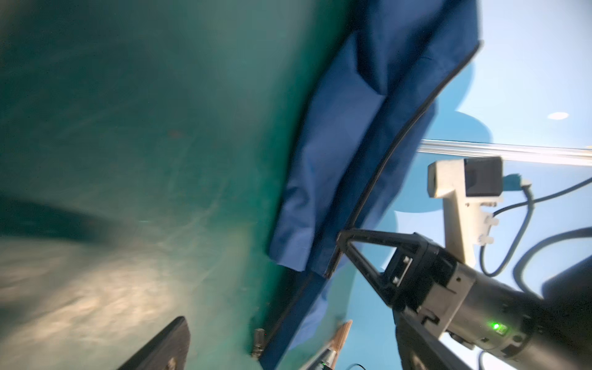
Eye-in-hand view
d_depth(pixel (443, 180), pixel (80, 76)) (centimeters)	8.9
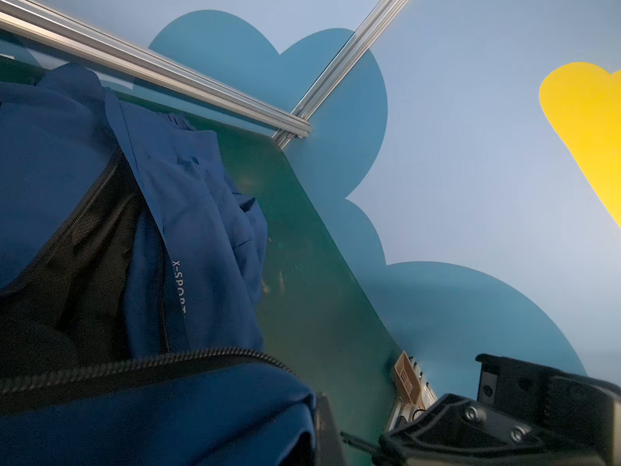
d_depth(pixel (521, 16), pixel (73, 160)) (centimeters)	25.9
